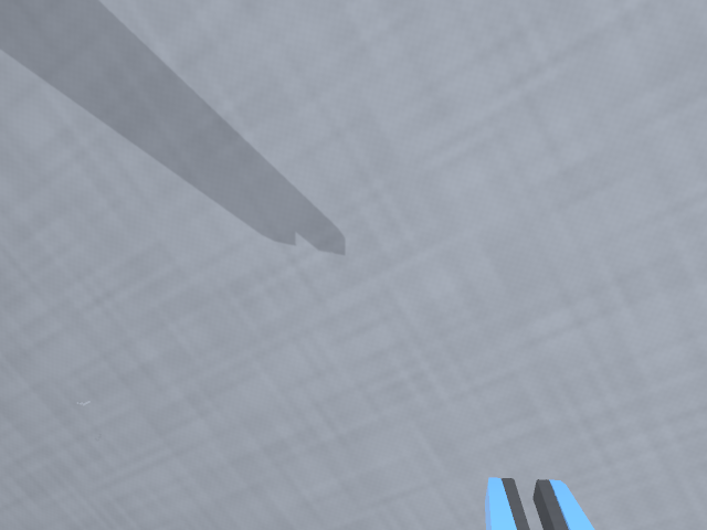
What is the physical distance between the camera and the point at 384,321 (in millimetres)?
114

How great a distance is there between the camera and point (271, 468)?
13.2 cm

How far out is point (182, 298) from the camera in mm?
119

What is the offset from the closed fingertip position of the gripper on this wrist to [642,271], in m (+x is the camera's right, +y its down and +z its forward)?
(0.024, -0.034, 0.011)

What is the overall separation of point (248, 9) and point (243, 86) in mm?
12

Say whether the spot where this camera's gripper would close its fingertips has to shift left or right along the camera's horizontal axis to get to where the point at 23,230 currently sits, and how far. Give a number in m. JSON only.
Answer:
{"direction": "left", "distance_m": 0.095}

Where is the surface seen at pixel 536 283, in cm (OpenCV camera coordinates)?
(3.4, 0.3, 10.6)

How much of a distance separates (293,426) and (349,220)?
50 mm

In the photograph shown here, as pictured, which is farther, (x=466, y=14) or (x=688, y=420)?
(x=688, y=420)

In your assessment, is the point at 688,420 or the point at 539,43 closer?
the point at 539,43

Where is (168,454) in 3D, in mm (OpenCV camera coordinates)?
(-44, 45, 136)

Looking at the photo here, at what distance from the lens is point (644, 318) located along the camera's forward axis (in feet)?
0.344

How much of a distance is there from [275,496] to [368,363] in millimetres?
44

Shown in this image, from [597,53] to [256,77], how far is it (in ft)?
0.183

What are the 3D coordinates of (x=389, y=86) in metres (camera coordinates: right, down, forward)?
(0.006, -0.030, 0.097)

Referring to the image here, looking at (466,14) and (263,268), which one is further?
(263,268)

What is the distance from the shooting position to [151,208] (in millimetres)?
112

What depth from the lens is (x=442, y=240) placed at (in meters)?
0.105

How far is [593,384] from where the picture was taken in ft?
0.366

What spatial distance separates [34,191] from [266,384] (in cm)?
6.1

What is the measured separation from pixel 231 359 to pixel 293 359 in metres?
0.014

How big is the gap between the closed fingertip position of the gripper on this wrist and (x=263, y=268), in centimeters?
6.1

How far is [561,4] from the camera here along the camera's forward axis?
0.290 feet

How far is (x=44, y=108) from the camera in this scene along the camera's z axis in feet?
0.355
